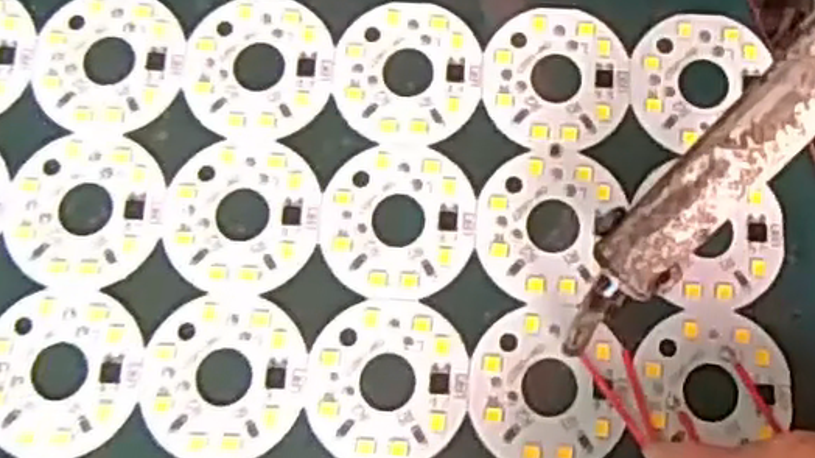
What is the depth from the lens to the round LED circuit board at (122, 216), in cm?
19.6
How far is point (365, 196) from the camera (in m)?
0.196
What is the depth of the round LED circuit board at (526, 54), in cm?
20.7
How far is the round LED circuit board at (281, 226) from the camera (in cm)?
19.7
